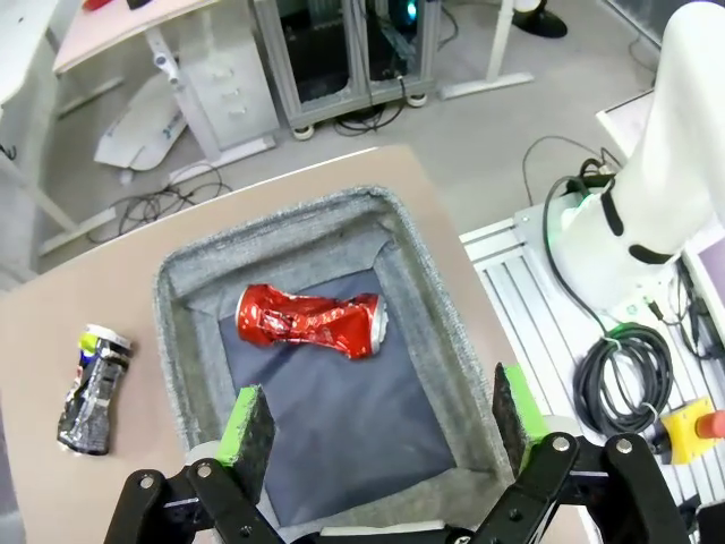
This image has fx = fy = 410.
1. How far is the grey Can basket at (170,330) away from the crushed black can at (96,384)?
about 11.0cm
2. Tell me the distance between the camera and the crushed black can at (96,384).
about 32.3cm
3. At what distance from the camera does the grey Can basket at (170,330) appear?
about 31.2cm
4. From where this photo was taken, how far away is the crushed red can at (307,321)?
about 33.6cm
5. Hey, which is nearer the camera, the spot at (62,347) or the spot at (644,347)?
the spot at (62,347)
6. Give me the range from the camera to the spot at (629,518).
about 6.9cm
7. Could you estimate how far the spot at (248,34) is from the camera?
about 120.8cm
